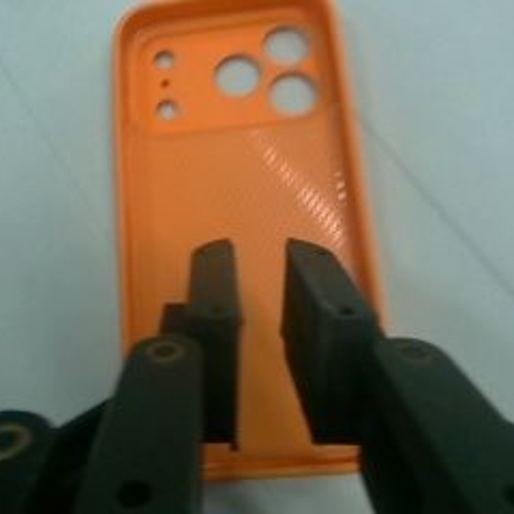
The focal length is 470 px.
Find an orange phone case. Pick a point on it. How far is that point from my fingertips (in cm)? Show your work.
Where the fingertips would meet: at (252, 283), depth: about 11.2 cm
Orange phone case: at (240, 172), depth: about 15.5 cm
Ahead = object depth - fingertip depth = 15.5 - 11.2 = 4.3 cm
Right of the fingertips: about 0.0 cm
Down from the fingertips: about -3.5 cm
Straight-line distance = sqrt(ahead^2 + right^2 + down^2) = sqrt(4.3^2 + 0.0^2 + (-3.5)^2) = 5.5 cm
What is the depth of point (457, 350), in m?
0.136
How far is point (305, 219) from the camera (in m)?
0.150
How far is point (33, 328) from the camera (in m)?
0.150
